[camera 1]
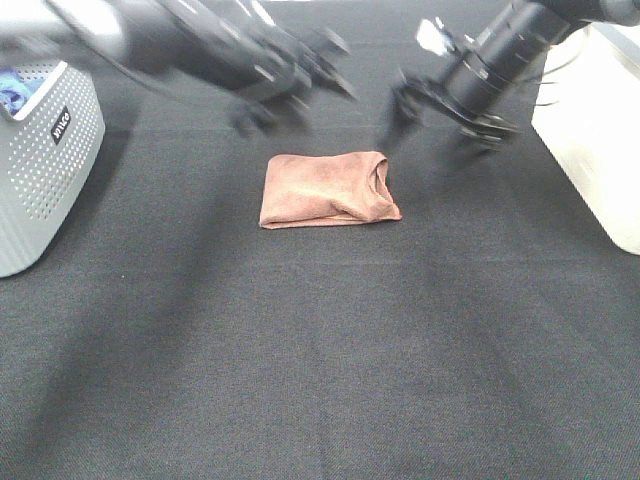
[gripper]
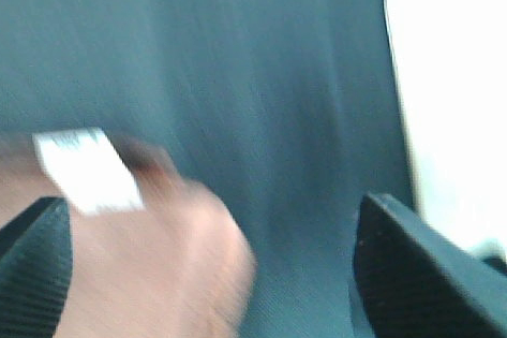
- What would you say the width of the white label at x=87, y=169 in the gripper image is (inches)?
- 1.3in
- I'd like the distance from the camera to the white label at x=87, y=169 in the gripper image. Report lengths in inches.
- 9.7in
